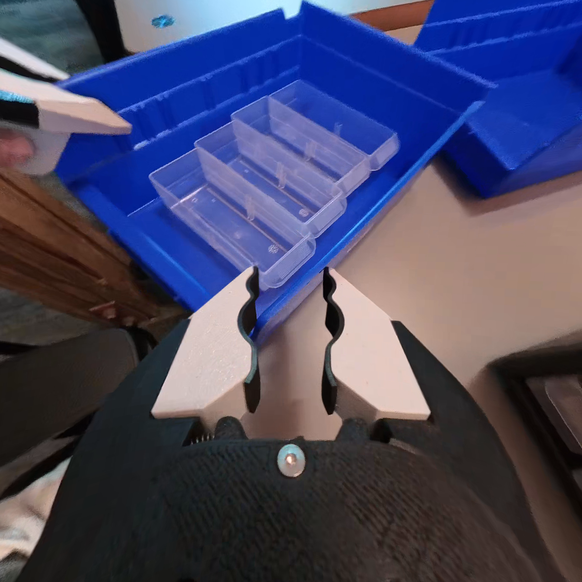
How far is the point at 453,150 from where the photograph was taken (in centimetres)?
28.9

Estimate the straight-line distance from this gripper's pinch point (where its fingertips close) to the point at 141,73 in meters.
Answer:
0.194

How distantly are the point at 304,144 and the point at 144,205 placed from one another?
0.614 feet

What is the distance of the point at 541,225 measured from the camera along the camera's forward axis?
27.5cm

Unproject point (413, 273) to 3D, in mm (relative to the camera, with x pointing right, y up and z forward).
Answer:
(125, 18, 250)

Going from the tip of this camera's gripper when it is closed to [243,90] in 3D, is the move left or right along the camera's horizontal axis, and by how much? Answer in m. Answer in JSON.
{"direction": "left", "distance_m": 0.050}

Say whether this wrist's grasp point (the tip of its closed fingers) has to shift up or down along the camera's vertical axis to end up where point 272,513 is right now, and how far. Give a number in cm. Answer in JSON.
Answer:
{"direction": "down", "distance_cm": 5.3}

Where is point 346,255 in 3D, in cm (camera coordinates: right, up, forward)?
(5.9, 3.7, 25.6)

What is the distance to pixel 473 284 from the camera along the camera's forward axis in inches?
9.70

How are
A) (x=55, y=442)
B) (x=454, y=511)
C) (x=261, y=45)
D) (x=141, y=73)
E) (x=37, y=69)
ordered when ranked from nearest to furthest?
(x=454, y=511)
(x=37, y=69)
(x=141, y=73)
(x=261, y=45)
(x=55, y=442)

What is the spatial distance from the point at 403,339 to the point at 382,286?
16.9cm

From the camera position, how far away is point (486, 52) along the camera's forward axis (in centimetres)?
32.6

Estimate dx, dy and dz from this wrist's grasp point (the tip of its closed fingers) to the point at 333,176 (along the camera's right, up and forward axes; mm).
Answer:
(49, 117, 126)

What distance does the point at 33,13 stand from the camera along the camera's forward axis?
179.4 cm

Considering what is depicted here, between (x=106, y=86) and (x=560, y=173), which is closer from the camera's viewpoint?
(x=106, y=86)

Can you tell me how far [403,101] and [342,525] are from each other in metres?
0.326

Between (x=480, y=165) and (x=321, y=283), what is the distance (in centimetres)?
21.7

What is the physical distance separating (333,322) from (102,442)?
0.266 ft

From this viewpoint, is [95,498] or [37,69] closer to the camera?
[95,498]

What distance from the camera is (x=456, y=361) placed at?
0.717ft

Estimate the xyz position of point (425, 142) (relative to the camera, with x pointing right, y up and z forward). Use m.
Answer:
(0.140, 0.154, 0.253)

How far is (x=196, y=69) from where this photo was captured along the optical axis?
21.3 centimetres

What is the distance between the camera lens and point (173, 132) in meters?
0.229

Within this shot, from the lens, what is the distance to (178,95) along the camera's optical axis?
0.215 metres

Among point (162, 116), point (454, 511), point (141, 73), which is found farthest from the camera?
point (162, 116)

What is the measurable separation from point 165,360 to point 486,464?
0.282 feet
